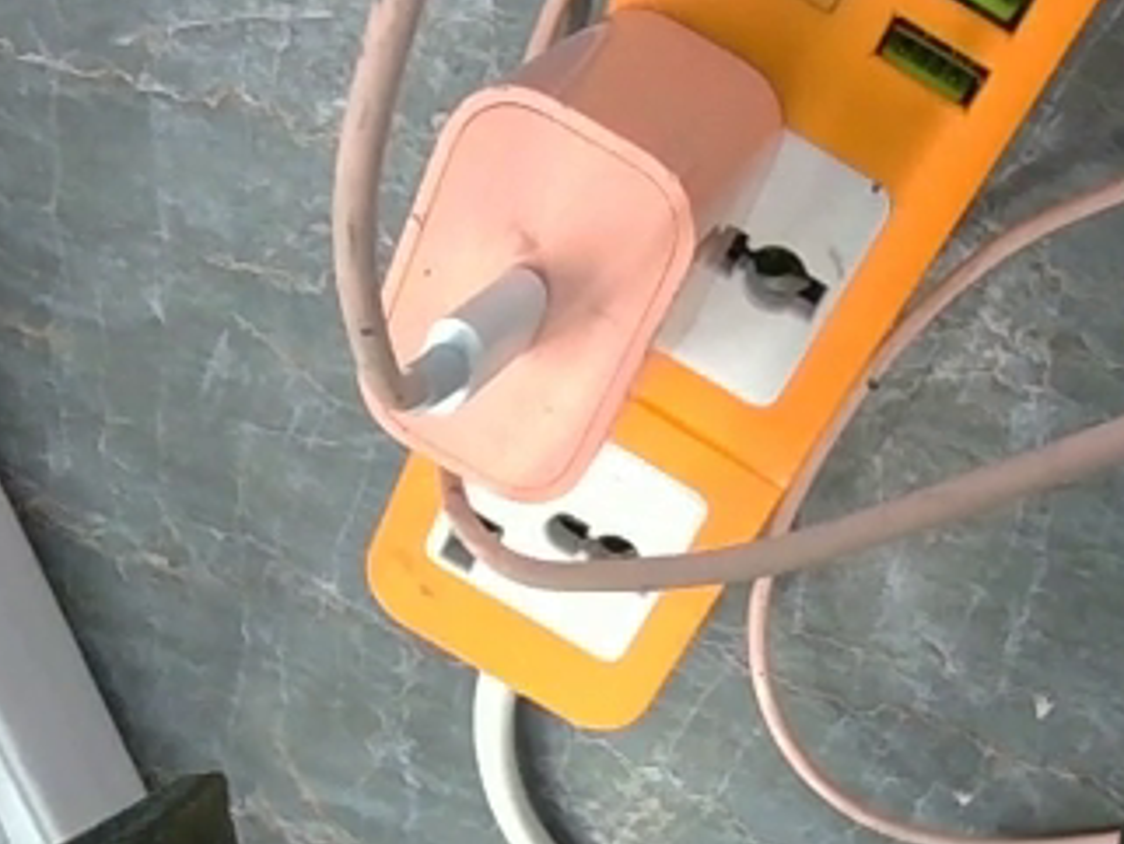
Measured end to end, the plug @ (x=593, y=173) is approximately 5.6 cm.
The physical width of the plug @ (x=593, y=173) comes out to 2.8 cm.
